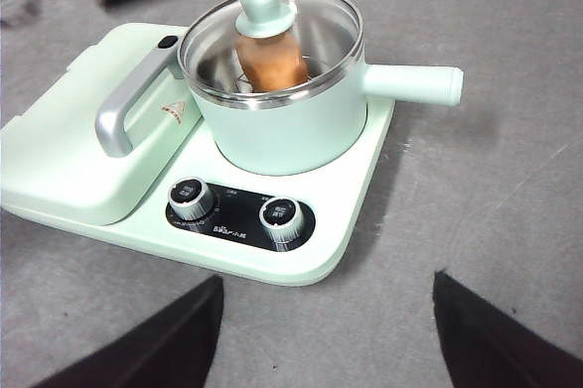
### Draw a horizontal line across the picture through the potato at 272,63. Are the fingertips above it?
no

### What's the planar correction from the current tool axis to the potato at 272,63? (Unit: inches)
1.8 inches to the left; 1.1 inches up

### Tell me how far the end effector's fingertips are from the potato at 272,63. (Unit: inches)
11.3 inches

